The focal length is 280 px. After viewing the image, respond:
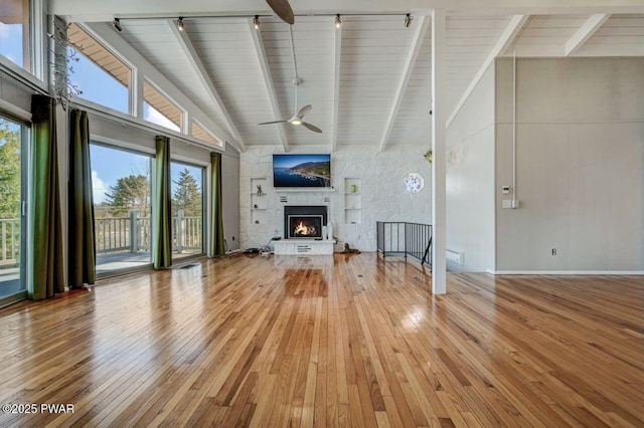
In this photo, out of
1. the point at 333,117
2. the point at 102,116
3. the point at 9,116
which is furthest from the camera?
the point at 333,117

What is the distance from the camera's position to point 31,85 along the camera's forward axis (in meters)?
3.31

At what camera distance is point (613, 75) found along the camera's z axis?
15.3ft

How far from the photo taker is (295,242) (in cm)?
745

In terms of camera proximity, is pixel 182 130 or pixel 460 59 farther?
pixel 182 130

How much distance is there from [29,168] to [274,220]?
17.0 feet

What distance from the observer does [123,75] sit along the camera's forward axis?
472 cm

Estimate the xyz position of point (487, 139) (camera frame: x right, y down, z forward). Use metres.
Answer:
(2.97, -1.34, 5.02)

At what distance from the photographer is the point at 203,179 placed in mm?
6844

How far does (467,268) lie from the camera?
19.1ft

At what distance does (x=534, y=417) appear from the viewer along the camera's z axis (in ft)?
4.79

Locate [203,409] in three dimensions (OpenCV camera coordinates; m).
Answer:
(-0.64, 1.06, 1.51)

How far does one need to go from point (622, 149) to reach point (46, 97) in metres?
8.55

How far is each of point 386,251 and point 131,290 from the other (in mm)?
5751

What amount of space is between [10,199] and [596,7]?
24.5 feet

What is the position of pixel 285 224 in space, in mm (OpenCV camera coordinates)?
(-1049, 302, 7996)

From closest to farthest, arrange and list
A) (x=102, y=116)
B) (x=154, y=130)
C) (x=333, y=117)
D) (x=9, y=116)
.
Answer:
(x=9, y=116)
(x=102, y=116)
(x=154, y=130)
(x=333, y=117)

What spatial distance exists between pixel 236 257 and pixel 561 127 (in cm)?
699

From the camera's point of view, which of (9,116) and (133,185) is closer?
(9,116)

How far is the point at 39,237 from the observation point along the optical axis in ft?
11.2

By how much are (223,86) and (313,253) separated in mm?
4447

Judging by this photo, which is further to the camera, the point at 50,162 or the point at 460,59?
the point at 460,59

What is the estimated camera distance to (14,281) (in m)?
3.37
